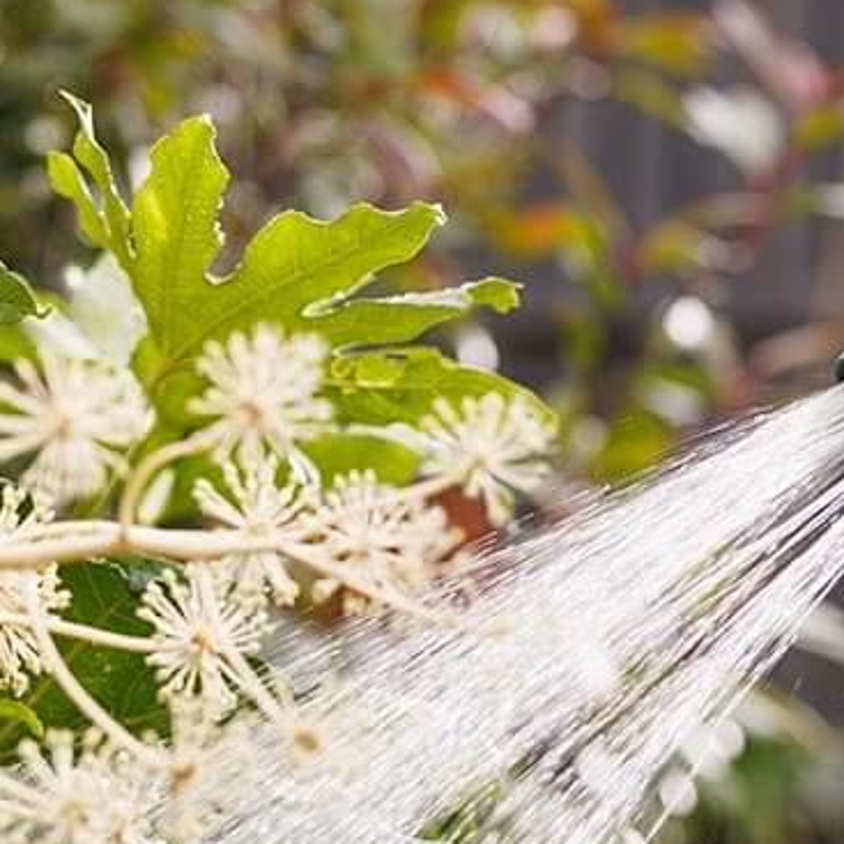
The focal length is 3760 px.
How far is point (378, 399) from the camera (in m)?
1.148
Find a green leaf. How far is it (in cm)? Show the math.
Pixel: (272, 265)
Opposite edges: (134, 242), (511, 302)
Span in pixels = sqrt((511 - 134)**2 + (302 - 242)**2) = 382 px
Actual span ~ 11.2 cm
Distance = focal length * actual span / span in pixels = 3760 * 11.2 / 382 = 110.2 cm
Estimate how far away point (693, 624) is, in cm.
122.5
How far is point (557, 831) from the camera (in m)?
1.164
